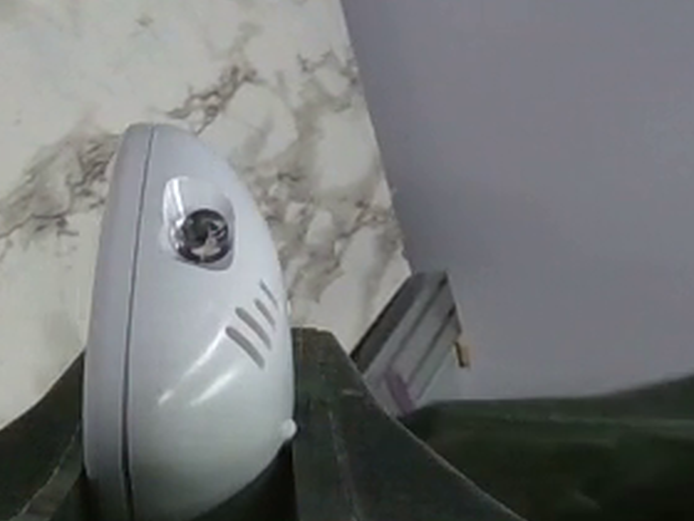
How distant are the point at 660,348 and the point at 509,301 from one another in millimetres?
121

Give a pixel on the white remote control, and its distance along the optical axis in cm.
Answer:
(187, 346), 8.8 cm

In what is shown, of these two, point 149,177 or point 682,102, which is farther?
point 682,102

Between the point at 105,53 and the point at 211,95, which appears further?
the point at 211,95

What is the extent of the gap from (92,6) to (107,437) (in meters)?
0.41

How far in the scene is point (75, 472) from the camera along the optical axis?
0.09 metres

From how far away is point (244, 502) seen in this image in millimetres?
94

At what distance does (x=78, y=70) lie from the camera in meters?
0.44

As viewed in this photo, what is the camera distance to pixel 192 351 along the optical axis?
0.09 m

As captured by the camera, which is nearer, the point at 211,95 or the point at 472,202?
the point at 211,95

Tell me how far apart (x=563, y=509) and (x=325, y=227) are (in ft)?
1.51

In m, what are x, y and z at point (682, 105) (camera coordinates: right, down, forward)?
(0.234, -0.109, 0.697)

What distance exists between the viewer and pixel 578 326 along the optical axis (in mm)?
799

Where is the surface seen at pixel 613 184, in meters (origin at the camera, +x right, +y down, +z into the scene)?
(0.196, -0.057, 0.738)

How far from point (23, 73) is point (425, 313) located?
44.3 cm

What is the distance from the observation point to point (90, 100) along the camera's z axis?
0.45 meters

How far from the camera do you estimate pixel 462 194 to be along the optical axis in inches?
30.79

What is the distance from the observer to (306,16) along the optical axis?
663mm
